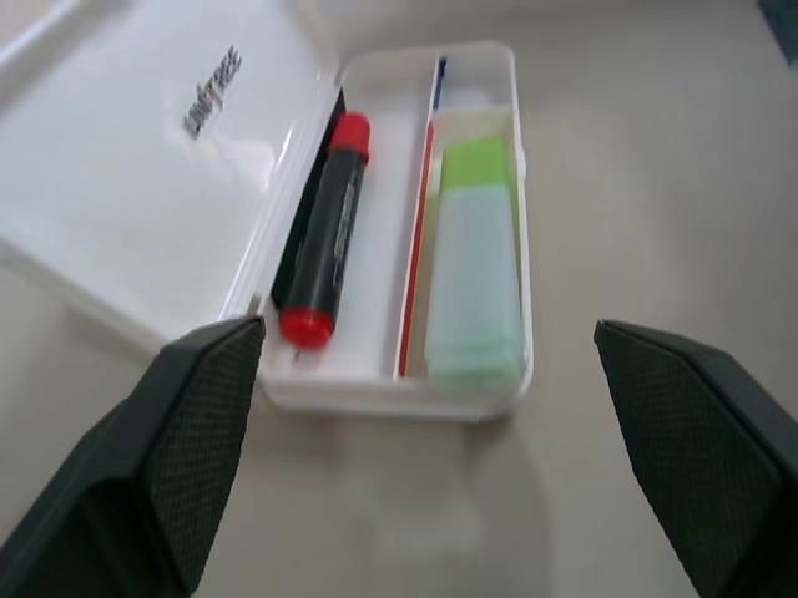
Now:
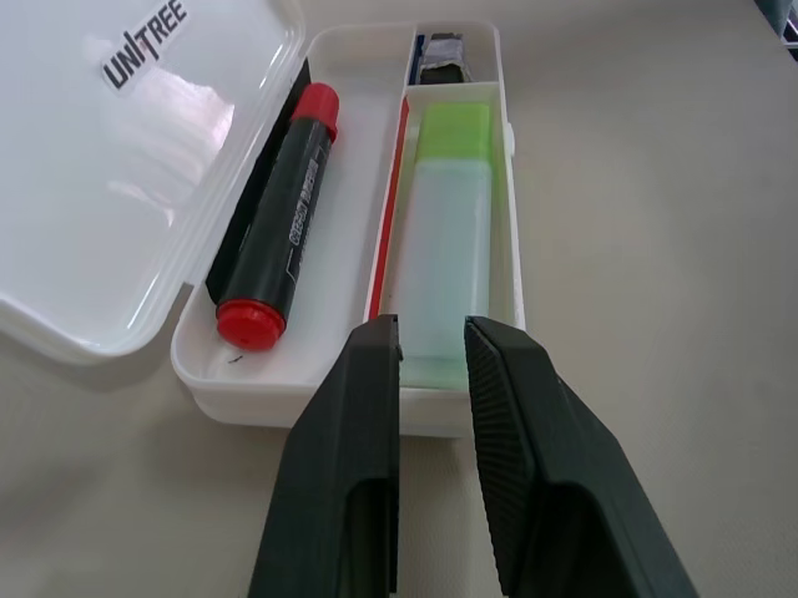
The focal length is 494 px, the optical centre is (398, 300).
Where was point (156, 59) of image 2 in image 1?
[221, 105]
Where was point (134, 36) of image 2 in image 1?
[204, 87]
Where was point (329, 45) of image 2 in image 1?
[360, 71]
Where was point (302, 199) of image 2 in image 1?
[343, 220]
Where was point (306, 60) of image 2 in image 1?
[341, 89]
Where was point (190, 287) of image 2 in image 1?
[259, 296]
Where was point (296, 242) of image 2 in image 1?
[339, 255]
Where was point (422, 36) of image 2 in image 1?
[443, 61]
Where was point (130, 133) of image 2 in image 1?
[205, 173]
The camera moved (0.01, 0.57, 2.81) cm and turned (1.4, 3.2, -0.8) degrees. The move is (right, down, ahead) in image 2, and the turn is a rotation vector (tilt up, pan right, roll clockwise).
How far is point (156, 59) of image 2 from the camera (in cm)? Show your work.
In image 1: (221, 105)
Lens distortion: small
Without the rotation = (221, 105) rotated by (-1.4, -3.2, 0.8) degrees = (194, 112)
Parallax in y = 112 - 59 = 53 px
Pixels from centre = 112 - 300 = -188 px
Depth = (focal length * move down - pixels from centre * move ahead) / parallax = (494 * 0.57 - (-188) * 2.81) / 53 = (281.58 - (-528.28)) / 53 = 809.86 / 53 = 15.3 cm
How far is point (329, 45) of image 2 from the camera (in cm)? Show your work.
In image 1: (360, 71)
Lens distortion: small
Without the rotation = (360, 71) rotated by (-1.4, -3.2, 0.8) degrees = (336, 84)
Parallax in y = 84 - 45 = 39 px
Pixels from centre = 84 - 300 = -216 px
Depth = (focal length * move down - pixels from centre * move ahead) / parallax = (494 * 0.57 - (-216) * 2.81) / 39 = (281.58 - (-606.96)) / 39 = 888.54 / 39 = 22.8 cm
